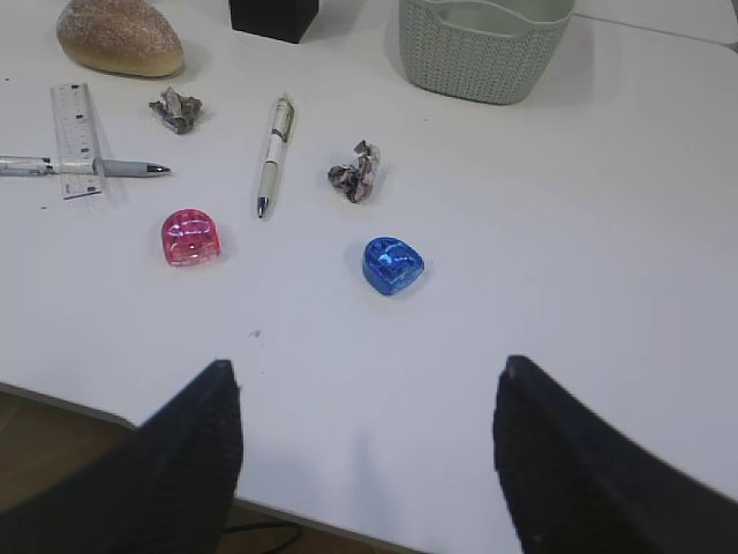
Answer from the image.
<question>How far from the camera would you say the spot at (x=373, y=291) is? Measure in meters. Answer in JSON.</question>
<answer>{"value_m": 0.396}</answer>
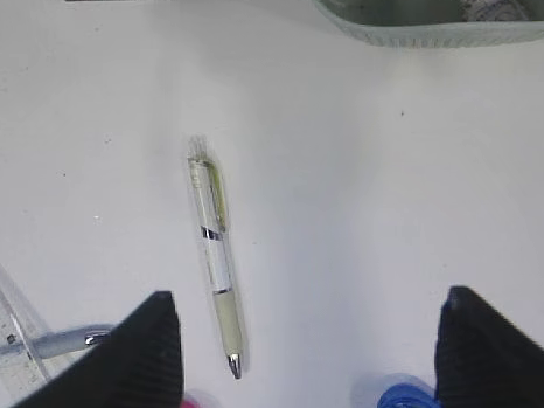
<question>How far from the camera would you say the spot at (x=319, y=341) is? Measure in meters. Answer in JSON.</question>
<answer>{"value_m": 0.353}</answer>
